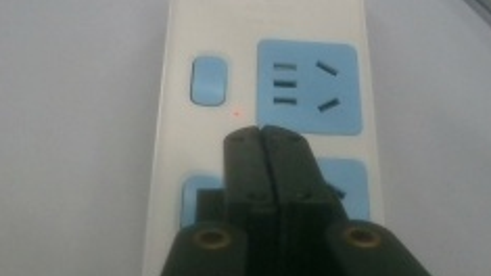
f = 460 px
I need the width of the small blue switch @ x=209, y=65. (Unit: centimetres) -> about 1.1 cm
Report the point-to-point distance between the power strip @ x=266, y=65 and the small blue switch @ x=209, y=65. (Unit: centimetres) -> about 1.9 cm
